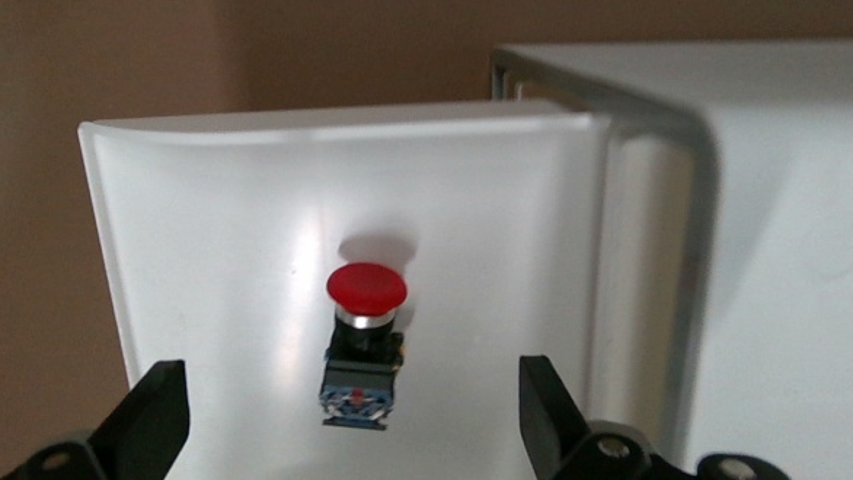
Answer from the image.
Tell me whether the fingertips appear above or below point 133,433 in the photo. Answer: Above.
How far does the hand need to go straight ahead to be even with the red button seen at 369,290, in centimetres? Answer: About 10.5 centimetres.
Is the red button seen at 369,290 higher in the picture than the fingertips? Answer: Yes.
